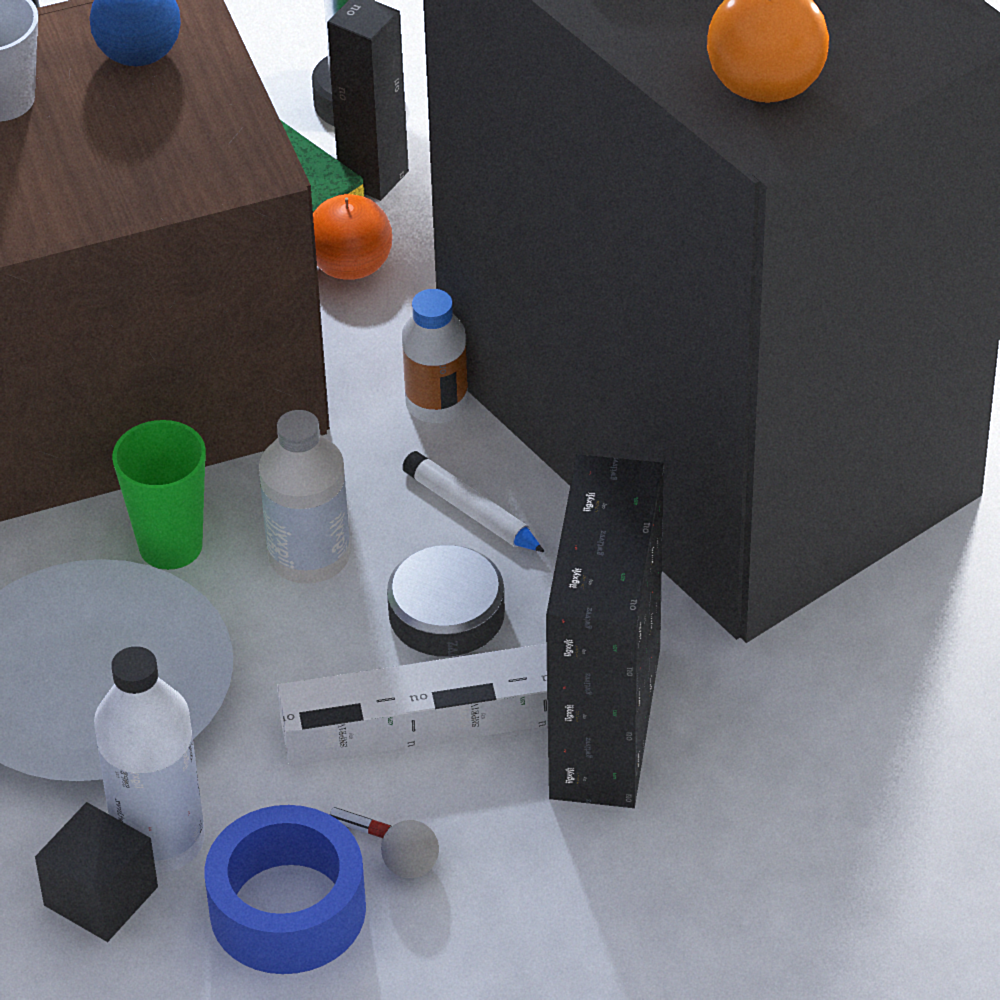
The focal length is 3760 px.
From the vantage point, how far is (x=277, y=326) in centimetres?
277.6

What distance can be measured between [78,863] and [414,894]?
0.761 feet

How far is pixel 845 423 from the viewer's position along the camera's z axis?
8.633 feet

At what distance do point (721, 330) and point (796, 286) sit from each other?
0.068 metres

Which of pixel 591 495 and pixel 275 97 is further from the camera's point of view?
pixel 275 97

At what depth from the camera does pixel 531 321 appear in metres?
2.755

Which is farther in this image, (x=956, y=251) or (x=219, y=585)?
(x=219, y=585)

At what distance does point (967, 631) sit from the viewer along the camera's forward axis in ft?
8.962

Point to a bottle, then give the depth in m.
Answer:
[434, 359], 2.831 m

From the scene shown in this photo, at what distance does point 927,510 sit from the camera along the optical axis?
2781mm

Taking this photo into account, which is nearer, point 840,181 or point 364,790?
point 840,181

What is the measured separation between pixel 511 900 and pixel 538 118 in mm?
539

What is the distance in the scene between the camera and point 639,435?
2.700 metres

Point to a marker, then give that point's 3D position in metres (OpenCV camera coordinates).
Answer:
(470,501), at (-0.022, 0.001, 2.804)

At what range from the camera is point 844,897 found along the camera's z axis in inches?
101.35

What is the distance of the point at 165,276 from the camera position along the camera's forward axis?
8.861 feet

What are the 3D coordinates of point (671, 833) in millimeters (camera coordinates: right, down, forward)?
(119, 232, 2614)

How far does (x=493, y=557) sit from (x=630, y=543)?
10.88 inches

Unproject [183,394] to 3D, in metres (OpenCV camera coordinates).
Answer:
(-0.235, -0.078, 2.793)
